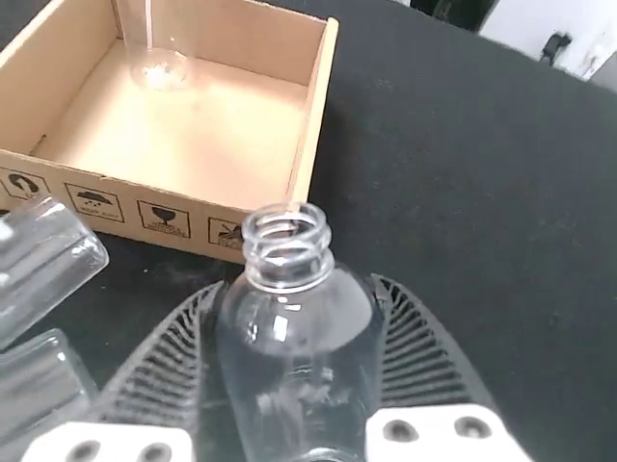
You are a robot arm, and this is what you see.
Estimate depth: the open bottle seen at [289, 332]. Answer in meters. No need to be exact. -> It's about 0.10 m away.
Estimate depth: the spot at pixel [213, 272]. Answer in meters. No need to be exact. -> It's about 0.22 m away.
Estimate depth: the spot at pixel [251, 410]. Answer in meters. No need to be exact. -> It's about 0.11 m away.
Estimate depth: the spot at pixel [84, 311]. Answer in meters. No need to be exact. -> It's about 0.20 m away.
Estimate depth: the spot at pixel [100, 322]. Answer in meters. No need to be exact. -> It's about 0.20 m away.
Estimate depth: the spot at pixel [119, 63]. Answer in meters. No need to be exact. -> It's about 0.29 m away.
